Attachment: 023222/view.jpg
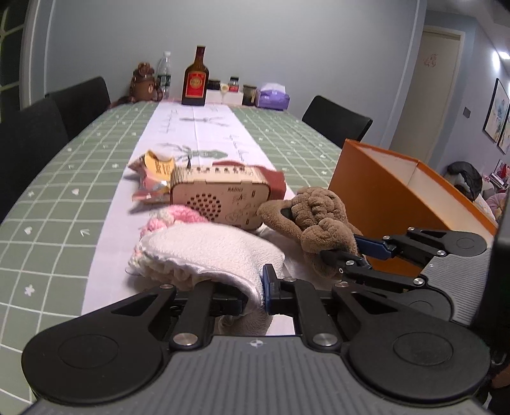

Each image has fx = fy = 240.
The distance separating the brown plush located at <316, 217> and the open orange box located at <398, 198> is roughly 11.1 centimeters.
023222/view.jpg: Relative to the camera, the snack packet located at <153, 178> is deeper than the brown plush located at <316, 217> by 5.2 centimeters.
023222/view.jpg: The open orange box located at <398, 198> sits 25.0 centimeters from the camera.
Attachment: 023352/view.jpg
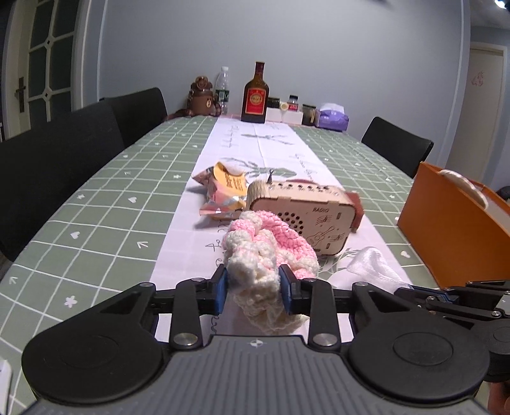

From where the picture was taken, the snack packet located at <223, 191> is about 29.6 centimeters away.
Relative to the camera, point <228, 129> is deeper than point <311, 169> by 24.1 centimeters.
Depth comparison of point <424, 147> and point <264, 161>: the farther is point <424, 147>.
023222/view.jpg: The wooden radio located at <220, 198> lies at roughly 26.1 centimeters from the camera.
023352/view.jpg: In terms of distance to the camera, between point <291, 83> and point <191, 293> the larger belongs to point <291, 83>.
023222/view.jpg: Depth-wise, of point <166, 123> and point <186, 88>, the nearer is point <166, 123>.
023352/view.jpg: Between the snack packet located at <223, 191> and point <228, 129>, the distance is 52.4 centimeters.
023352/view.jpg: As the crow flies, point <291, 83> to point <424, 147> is 64.9 centimeters.
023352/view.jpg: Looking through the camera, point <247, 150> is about 56.8 centimeters away.
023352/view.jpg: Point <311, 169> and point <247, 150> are 16.4 centimeters apart.
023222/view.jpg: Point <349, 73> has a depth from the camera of 109.7 centimeters.
